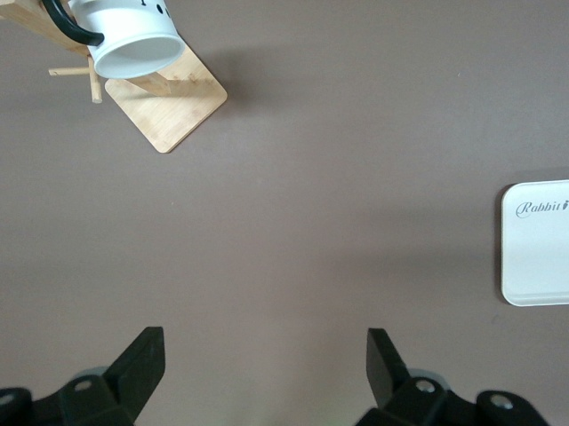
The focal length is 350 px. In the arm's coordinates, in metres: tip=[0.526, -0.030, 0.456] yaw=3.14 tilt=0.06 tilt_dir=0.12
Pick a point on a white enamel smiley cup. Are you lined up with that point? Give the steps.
White enamel smiley cup: at (131, 37)
Going straight down, the gripper lands at: (296, 226)
Error right in the image: about -0.139 m
Error up in the image: about 0.215 m
Image right, in the arm's axes = (cos(yaw), sin(yaw)) = (cos(3.14), sin(3.14)) = (-1.000, 0.002)
Image up, in the arm's axes = (-sin(yaw), cos(yaw)) = (-0.002, -1.000)
Move = error right * image right + error up * image up = -0.139 * (-1.000, 0.002) + 0.215 * (-0.002, -1.000) = (0.139, -0.215) m
Goal = tip + move = (0.526, -0.030) + (0.139, -0.215) = (0.665, -0.245) m
Length of the move = sqrt(0.139^2 + (-0.215)^2) = 0.256 m
Lined up (within 0.02 m)? 0.256 >= 0.02, so no
